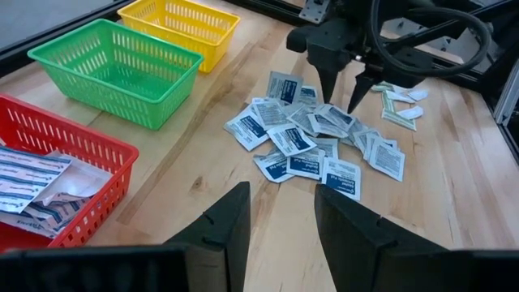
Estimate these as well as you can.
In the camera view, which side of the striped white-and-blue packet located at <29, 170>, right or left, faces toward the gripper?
right
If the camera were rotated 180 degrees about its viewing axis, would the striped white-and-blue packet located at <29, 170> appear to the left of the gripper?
no
